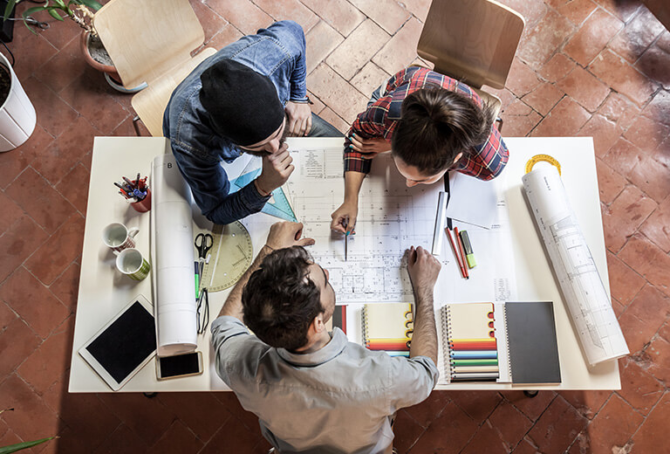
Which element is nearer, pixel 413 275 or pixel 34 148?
pixel 413 275

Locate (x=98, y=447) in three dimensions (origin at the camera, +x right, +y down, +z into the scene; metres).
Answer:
(-1.25, 1.16, 2.46)

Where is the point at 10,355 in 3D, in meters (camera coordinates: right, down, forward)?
(-1.80, 0.71, 2.58)

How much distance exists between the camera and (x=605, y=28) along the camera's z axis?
9.95ft

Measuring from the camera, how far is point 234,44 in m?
1.79

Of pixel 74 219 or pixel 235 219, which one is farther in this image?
pixel 74 219

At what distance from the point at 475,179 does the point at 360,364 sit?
942 millimetres

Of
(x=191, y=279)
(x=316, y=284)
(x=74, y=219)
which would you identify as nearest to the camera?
(x=316, y=284)

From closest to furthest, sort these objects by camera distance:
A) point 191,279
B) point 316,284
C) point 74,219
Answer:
point 316,284
point 191,279
point 74,219

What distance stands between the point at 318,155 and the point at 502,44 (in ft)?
3.02

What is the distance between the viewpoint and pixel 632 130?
290 centimetres

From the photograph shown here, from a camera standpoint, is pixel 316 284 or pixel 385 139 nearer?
pixel 316 284

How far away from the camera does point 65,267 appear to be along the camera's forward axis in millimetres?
2709

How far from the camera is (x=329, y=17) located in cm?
305

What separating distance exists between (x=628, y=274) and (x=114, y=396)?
297 cm

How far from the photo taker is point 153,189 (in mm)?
1746

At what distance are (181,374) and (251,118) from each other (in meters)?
0.94

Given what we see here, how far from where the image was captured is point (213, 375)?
5.56ft

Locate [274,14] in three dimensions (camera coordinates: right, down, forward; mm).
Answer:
(-398, -1396, 3062)

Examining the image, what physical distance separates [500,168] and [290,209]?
84cm

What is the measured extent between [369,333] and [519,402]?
4.38 ft

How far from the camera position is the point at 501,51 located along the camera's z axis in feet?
6.61

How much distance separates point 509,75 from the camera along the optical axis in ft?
9.79
